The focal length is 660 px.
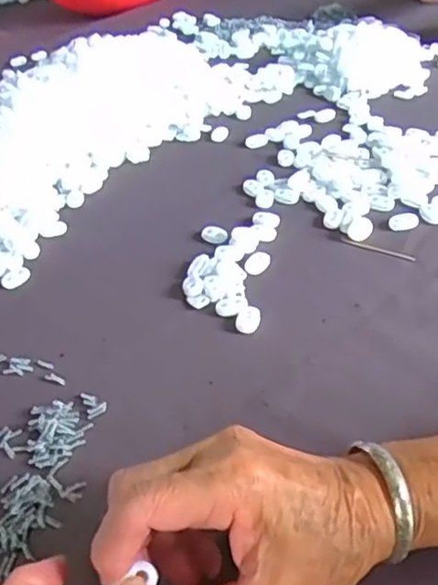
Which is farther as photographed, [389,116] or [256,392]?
[389,116]

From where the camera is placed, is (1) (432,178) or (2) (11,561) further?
(1) (432,178)

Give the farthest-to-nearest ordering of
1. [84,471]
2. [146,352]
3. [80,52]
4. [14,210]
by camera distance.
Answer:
[80,52] > [14,210] > [146,352] > [84,471]

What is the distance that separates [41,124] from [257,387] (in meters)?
0.378

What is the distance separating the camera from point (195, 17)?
927 millimetres

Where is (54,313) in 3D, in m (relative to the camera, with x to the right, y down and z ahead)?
(-0.121, 0.015, 0.492)

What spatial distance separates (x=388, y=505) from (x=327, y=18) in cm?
74.2

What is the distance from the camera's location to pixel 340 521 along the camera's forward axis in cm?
27.3

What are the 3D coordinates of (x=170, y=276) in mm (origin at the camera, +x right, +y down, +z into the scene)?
(-37, -13, 512)

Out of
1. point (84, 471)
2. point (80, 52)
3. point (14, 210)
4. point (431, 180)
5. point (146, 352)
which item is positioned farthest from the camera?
point (80, 52)

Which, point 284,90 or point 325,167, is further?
point 284,90

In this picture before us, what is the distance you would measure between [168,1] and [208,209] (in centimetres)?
58.9

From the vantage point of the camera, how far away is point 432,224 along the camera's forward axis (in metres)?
0.506

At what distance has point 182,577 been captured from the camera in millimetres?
299

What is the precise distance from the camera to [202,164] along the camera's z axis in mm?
634

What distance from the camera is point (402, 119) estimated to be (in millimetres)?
625

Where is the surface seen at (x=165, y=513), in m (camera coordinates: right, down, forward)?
(-0.020, 0.085, 0.255)

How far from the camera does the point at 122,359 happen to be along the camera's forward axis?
44.3cm

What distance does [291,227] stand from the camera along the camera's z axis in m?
0.531

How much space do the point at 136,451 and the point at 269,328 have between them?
12.1 cm

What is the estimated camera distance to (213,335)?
450 millimetres

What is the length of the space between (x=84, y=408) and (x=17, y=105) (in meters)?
0.362

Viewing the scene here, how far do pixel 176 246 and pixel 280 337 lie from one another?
0.485 feet
